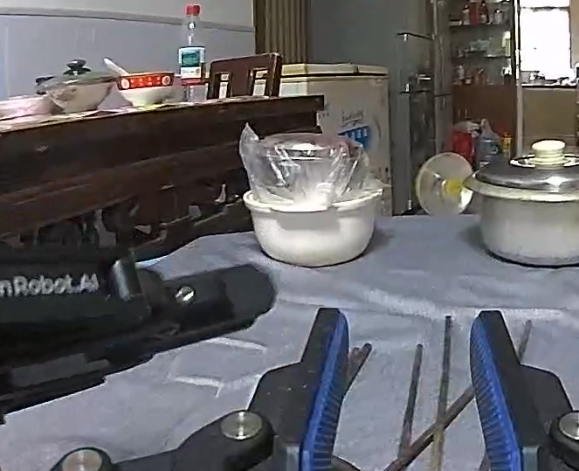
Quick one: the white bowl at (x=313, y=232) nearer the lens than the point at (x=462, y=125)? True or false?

True

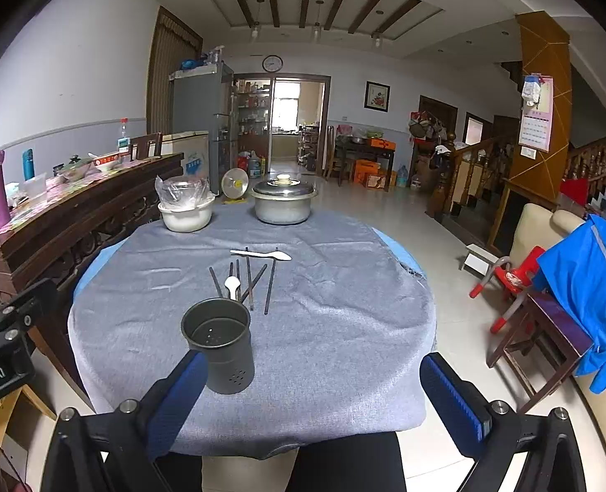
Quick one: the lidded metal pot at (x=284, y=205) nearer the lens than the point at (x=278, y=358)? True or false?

False

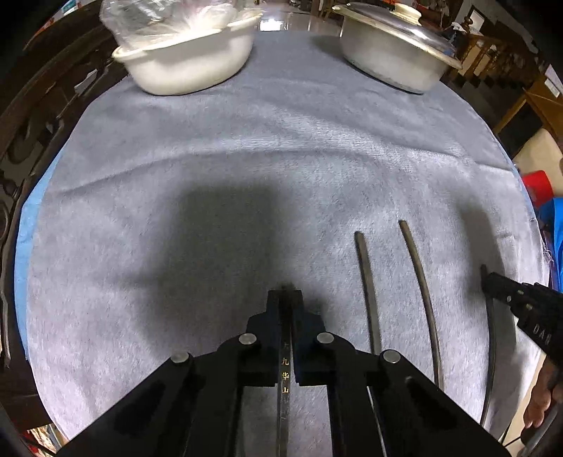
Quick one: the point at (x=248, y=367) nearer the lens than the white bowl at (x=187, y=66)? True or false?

True

